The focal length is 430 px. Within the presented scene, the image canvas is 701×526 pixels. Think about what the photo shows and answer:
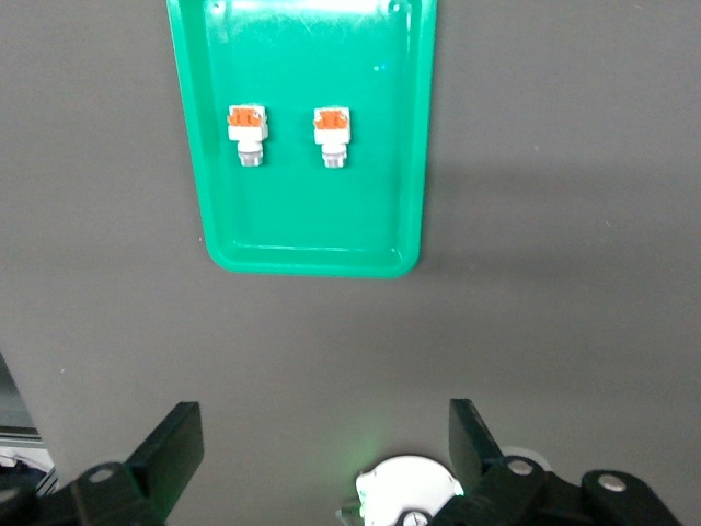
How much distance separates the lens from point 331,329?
60.3 cm

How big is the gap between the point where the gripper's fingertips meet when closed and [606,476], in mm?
97

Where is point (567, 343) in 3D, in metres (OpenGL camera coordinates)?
(0.293, -0.104, -0.578)

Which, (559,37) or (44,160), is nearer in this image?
(559,37)

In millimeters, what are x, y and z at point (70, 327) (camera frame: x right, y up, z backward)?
(-433, -91, -644)

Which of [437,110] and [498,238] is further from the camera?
[498,238]

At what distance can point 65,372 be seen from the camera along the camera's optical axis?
685 millimetres

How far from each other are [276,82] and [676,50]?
40.9cm

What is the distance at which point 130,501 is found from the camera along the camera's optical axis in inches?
3.52

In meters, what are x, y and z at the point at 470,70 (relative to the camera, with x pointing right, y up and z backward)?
(0.123, 0.207, -0.444)

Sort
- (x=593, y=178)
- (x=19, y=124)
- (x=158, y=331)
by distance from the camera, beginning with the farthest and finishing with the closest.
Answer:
1. (x=158, y=331)
2. (x=19, y=124)
3. (x=593, y=178)

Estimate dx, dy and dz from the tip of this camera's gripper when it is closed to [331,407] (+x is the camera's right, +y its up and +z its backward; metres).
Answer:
(-0.025, -0.157, -0.502)

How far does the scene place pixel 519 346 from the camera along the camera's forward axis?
0.588 metres

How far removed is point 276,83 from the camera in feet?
1.530

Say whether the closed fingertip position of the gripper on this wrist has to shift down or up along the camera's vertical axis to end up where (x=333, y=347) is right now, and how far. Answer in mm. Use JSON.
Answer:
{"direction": "down", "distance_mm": 54}

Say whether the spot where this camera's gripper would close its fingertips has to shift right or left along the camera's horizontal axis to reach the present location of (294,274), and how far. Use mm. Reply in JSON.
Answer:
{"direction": "left", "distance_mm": 65}

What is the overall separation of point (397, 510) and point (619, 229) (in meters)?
0.499

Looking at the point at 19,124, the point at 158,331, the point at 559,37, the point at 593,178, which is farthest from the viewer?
the point at 158,331

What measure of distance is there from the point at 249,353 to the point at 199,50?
40.4 centimetres

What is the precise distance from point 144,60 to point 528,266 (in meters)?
0.512

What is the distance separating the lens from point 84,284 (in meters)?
0.607

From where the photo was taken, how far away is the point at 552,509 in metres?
0.098

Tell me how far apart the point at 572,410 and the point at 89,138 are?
755mm

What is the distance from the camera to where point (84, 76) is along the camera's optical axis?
18.92 inches

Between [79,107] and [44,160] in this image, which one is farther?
[44,160]

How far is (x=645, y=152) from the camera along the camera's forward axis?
18.23 inches

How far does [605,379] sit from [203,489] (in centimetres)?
71.2
